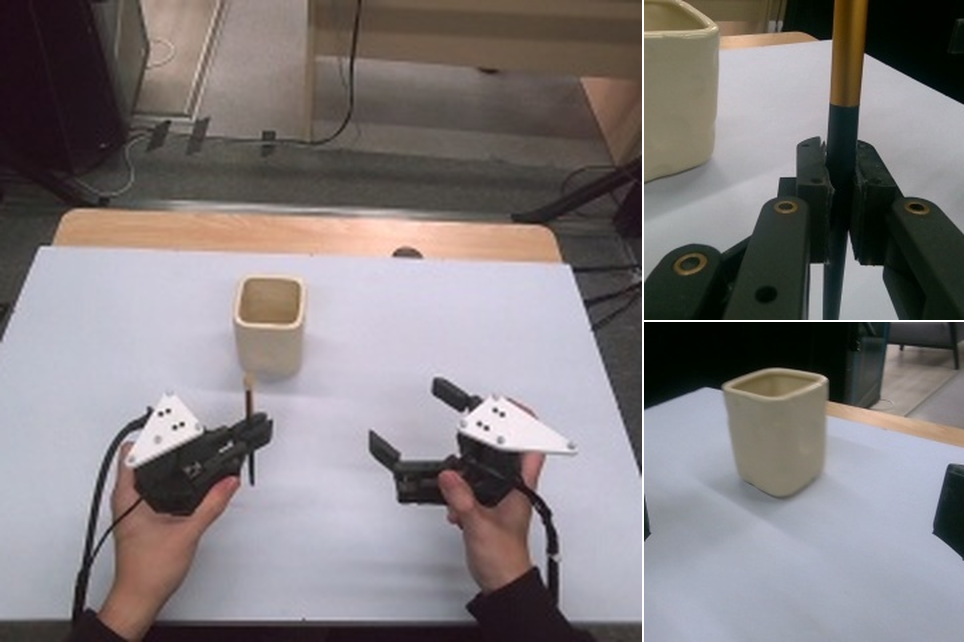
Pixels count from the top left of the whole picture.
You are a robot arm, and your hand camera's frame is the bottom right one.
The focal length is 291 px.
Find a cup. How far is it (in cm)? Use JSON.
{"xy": [777, 428], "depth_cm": 25.0}
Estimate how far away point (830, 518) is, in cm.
27.4
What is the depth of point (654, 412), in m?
0.538
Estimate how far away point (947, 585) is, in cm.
20.8
